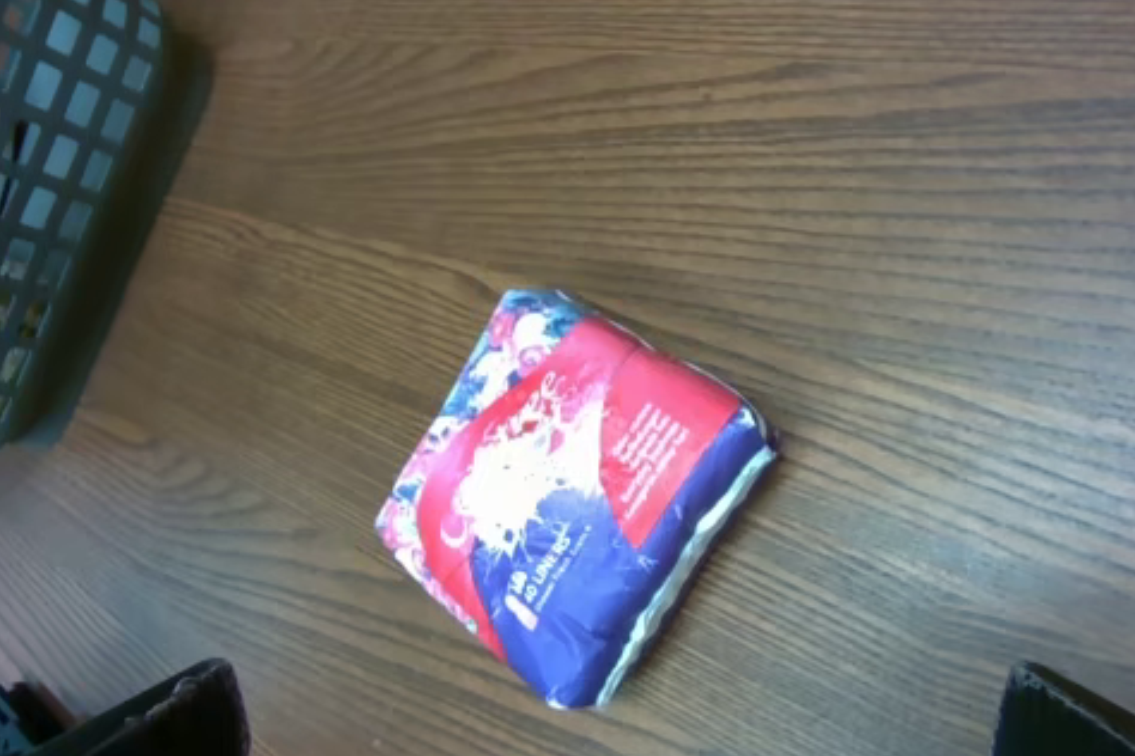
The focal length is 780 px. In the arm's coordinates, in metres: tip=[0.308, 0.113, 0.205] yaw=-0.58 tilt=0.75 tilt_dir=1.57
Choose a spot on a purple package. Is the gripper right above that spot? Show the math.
Purple package: at (592, 458)
Going straight down, the gripper lands at: (888, 611)
Error right in the picture ≈ -0.092 m
Error up in the picture ≈ 0.056 m
Picture right, in the arm's axes = (cos(yaw), sin(yaw)) = (cos(-0.58), sin(-0.58)) = (0.836, -0.548)
Picture up, in the arm's axes = (-sin(yaw), cos(yaw)) = (0.548, 0.836)
Move = error right × picture right + error up × picture up = -0.092 × (0.836, -0.548) + 0.056 × (0.548, 0.836) = (-0.046, 0.097) m
New position = tip + move = (0.308, 0.113) + (-0.046, 0.097) = (0.262, 0.210) m
Length of the move = √((-0.046)² + 0.097²) = 0.107 m
Lined up (within 0.02 m)? 0.107 ≥ 0.02, so no
